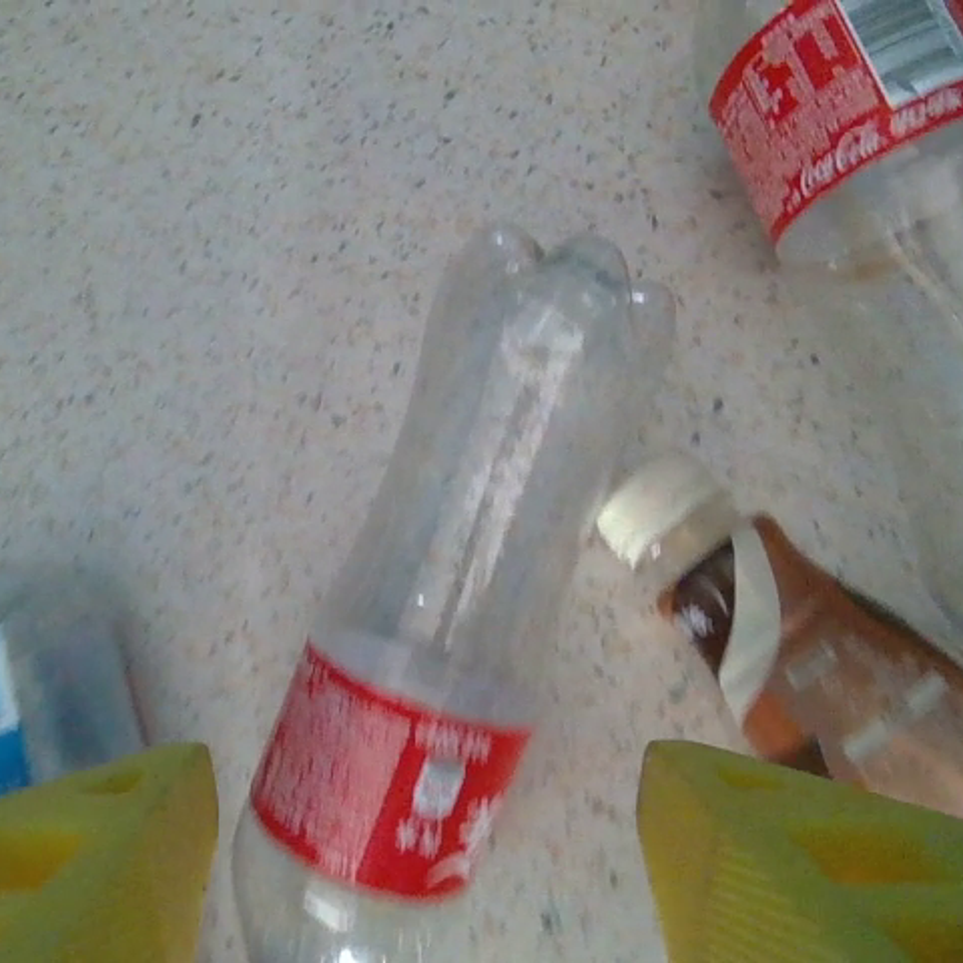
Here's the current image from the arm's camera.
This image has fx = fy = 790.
side-to-side offset of the white cap near (669, 514) from fingertips
Use cm. Tell me briefly. Something like 6.3 centimetres right.
Need the left-right offset of the red label near (396, 777) wrt the fingertips. Use cm. Tell me briefly. 0.6 centimetres left or so.
Teleop check — nudging the hand 4 centimetres forward, would it still be short of the red label near (396, 777)? Yes.
